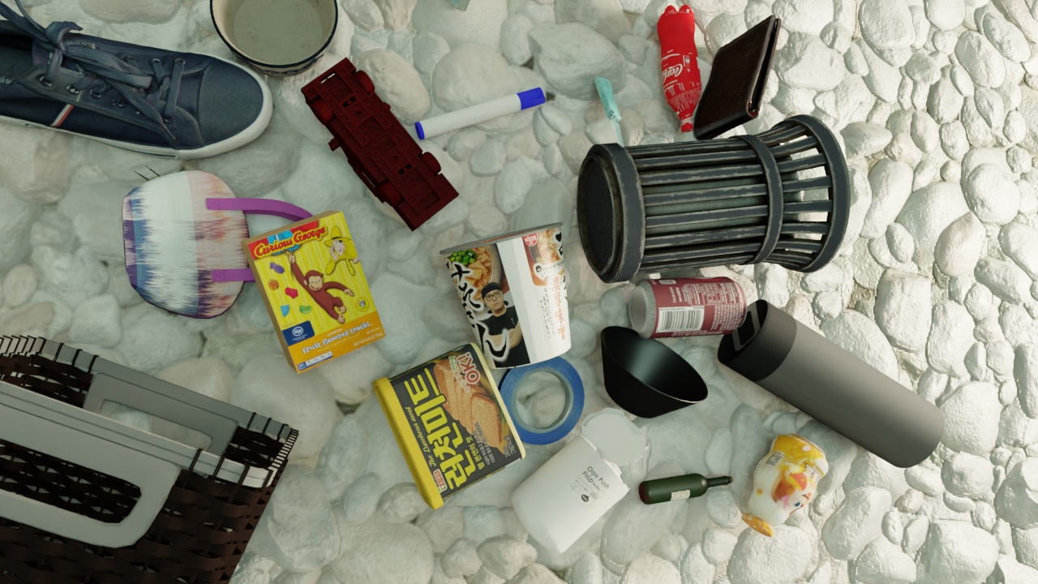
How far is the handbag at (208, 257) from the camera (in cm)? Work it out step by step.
Opposite edges: (121, 215), (311, 215)
Real span across the line of sight ≈ 17.9 cm
Span in pixels = 311 - 121 = 190 px
Focal length ≈ 740 px
Depth = focal length · real span / span in pixels = 740 · 17.9 / 190 = 69.7 cm
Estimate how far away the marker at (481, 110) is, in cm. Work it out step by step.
Opposite edges: (415, 132), (546, 95)
Real span across the line of sight ≈ 14.4 cm
Span in pixels = √((546 - 415)² + (132 - 95)²) = 136 px
Depth = focal length · real span / span in pixels = 740 · 14.4 / 136 = 78.4 cm
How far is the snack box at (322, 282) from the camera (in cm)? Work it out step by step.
Opposite edges: (289, 224), (340, 356)
Real span across the line of sight ≈ 13.2 cm
Span in pixels = √((340 - 289)² + (356 - 224)²) = 142 px
Depth = focal length · real span / span in pixels = 740 · 13.2 / 142 = 68.8 cm
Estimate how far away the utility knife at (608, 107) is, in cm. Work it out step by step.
Opposite edges: (599, 77), (624, 145)
Real span across the line of sight ≈ 7.5 cm
Span in pixels = √((624 - 599)² + (145 - 77)²) = 72 px
Depth = focal length · real span / span in pixels = 740 · 7.5 / 72 = 77.1 cm
